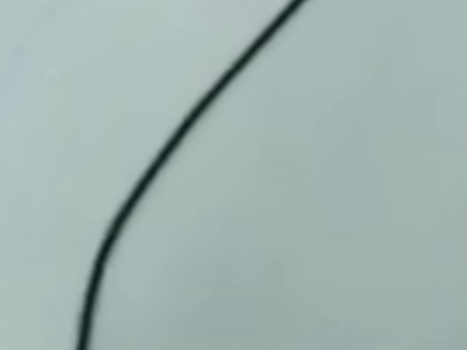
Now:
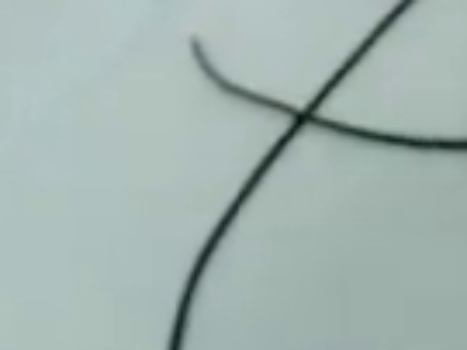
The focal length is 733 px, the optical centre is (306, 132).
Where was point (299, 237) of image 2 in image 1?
[215, 207]
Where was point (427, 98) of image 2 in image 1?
[341, 51]
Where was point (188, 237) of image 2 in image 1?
[104, 217]
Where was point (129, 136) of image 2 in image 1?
[42, 120]
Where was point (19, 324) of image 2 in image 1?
out of view
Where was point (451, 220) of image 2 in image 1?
[372, 174]
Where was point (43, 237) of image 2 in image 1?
out of view
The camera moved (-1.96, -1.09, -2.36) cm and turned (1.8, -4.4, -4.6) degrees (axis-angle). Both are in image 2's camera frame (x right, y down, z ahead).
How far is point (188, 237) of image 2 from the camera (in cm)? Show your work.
In image 1: (104, 217)
Lens distortion: too large to triangulate
Depth by eye ≈ 47.9 cm
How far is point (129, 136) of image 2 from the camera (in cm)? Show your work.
In image 1: (42, 120)
Lens distortion: too large to triangulate
Depth by eye ≈ 59.3 cm
